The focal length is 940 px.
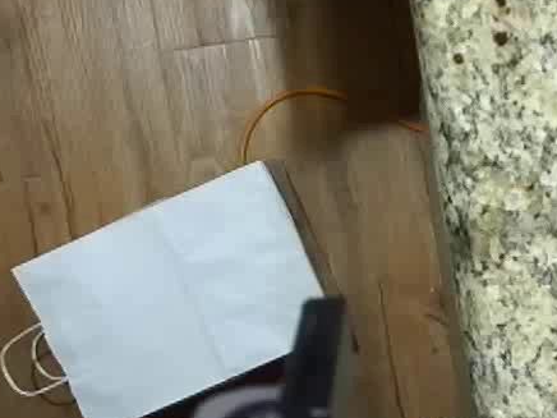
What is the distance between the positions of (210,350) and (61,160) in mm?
355

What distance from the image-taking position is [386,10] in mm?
1313

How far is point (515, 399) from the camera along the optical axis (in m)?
0.44

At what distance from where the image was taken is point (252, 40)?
4.385ft

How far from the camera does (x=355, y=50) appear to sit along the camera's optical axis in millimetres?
1321

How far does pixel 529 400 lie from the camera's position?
0.44 metres

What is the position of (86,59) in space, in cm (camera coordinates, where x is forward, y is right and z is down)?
(136.4, -25.8, -20.5)

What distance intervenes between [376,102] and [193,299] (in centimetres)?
37.2

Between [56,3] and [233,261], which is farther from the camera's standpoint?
[56,3]

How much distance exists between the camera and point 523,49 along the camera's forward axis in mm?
430

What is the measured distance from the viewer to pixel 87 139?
4.493 feet

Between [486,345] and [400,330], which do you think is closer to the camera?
[486,345]

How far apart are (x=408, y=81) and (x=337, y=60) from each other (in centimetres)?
10.2

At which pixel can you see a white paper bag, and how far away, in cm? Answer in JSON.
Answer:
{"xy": [174, 294], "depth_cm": 124.0}

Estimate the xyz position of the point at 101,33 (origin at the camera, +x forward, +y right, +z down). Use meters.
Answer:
(1.360, -0.237, -0.240)

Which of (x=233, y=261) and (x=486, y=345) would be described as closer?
(x=486, y=345)

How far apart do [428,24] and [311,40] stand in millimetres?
901

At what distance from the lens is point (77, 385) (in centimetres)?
125.5
